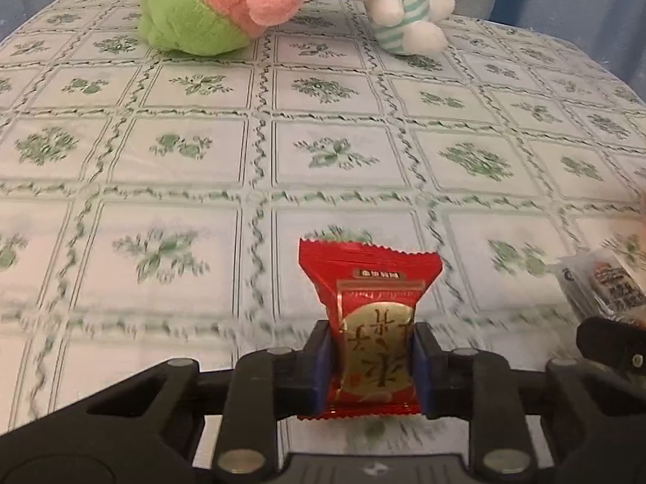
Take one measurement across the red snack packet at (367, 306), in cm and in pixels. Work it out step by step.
True size ≈ 5.8 cm
Edge pixels: (361, 415), (371, 245)
Size in the image = √((371 - 361)² + (415 - 245)²) = 170 px
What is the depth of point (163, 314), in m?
0.185
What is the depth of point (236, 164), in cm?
26.3
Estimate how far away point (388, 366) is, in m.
0.136
